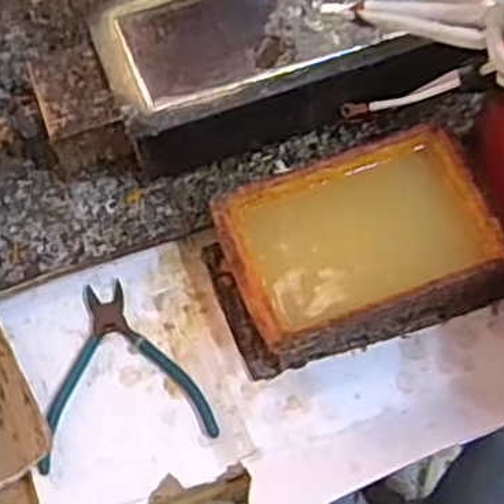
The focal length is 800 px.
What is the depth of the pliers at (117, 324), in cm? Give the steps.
Opposite edges: (118, 282), (41, 474)
True size parallel to the image plane ≈ 15.7 cm
Size in pixels = sqrt((118 - 41)^2 + (474 - 282)^2) = 207 px
Depth = focal length * true size / size in pixels = 800 * 15.7 / 207 = 60.7 cm
